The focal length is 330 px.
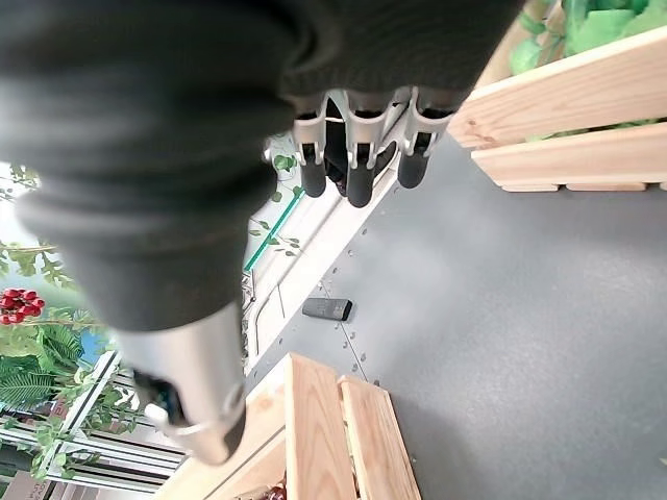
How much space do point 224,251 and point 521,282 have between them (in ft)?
1.056

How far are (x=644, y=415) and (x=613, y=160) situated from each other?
0.177 metres

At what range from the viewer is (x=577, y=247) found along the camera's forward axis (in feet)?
0.927

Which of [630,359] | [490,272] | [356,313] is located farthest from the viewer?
[356,313]

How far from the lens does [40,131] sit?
46 millimetres

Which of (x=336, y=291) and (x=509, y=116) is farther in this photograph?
(x=336, y=291)

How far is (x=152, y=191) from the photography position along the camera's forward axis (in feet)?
0.171

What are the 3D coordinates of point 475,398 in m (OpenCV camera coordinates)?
(0.140, 0.119, 0.293)

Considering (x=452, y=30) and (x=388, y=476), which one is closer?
(x=452, y=30)

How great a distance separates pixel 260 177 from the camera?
0.062m

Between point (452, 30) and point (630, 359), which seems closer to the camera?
point (452, 30)

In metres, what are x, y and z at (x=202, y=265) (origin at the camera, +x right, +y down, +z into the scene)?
(-0.022, 0.000, 0.062)

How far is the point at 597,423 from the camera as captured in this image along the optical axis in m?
0.220

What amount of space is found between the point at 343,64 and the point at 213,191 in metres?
0.035

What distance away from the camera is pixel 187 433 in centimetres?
8.2

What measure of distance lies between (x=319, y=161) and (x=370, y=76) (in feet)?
0.321

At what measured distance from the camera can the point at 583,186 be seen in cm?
29.2

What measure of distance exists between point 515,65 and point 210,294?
34.9cm

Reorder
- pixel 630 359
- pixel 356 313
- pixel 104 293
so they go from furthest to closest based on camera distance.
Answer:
pixel 356 313
pixel 630 359
pixel 104 293

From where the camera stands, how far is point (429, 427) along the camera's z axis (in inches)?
12.35

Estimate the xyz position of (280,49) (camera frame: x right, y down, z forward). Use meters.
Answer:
(-0.006, -0.034, 0.052)

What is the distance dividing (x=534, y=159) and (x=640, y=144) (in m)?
0.076

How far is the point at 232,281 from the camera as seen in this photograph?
0.229 ft
